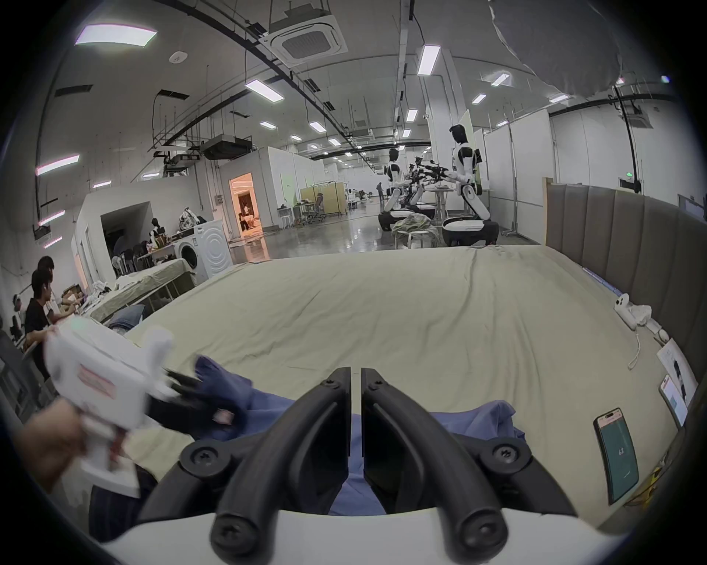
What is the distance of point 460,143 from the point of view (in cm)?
192.5

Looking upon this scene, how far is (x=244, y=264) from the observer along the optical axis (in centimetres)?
126.0

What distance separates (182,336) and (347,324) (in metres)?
0.536

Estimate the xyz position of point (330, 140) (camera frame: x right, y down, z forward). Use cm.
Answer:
(-92.3, -564.4, 705.0)

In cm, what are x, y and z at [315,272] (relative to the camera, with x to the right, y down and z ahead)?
(-16.2, -4.3, 88.4)

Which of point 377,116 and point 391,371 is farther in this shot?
point 377,116

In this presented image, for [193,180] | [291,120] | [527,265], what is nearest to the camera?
[527,265]

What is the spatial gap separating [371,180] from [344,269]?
749.3 centimetres

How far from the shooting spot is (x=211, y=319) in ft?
1.960

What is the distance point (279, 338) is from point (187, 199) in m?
8.224

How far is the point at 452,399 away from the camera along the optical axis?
0.263 m

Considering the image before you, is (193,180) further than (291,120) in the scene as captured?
No

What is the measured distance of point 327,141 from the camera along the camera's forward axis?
23.411 feet

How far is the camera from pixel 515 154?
2.096 metres

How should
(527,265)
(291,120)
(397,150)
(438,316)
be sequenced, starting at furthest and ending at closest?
(291,120), (397,150), (527,265), (438,316)

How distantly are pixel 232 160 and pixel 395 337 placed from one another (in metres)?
8.655

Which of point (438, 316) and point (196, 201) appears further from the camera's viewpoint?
point (196, 201)

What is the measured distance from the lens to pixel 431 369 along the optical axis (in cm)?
32.8

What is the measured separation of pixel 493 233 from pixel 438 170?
0.988m

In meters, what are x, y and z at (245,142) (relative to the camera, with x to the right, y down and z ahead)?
(-3.736, -4.826, 5.554)

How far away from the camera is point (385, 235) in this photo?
3833 mm

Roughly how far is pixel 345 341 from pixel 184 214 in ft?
9.803

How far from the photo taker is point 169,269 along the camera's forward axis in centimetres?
144.6
